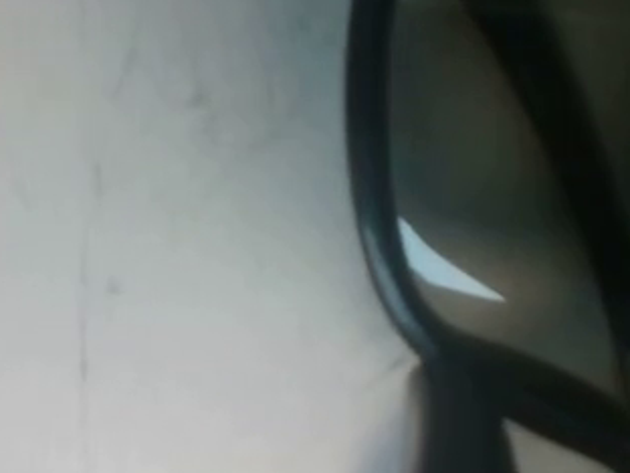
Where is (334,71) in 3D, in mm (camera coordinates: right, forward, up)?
(2, 131, 18)

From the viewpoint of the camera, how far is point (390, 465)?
14.6 centimetres

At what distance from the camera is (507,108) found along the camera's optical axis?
13.1cm

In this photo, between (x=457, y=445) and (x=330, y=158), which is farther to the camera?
(x=330, y=158)

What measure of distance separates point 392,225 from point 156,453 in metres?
0.04

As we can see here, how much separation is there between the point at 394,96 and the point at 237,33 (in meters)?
0.02

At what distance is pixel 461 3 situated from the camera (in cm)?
12.8

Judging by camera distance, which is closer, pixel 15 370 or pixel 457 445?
pixel 457 445

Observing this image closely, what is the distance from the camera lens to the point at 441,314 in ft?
0.44

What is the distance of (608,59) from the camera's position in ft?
0.42

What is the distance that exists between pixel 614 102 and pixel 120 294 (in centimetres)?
5.7

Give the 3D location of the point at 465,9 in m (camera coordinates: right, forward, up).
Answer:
(0.016, 0.128, 0.024)

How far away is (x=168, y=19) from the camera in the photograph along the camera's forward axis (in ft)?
0.42

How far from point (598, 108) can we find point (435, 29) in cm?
1.9

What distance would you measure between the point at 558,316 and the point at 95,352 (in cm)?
5.1

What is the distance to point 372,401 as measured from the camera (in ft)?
0.47

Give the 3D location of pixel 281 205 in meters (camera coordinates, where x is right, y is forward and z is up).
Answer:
(-0.004, 0.135, 0.003)

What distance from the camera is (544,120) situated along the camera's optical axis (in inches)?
5.15

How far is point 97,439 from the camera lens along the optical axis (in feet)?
0.46

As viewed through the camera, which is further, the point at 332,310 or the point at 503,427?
the point at 332,310

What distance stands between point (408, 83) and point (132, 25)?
0.098 feet
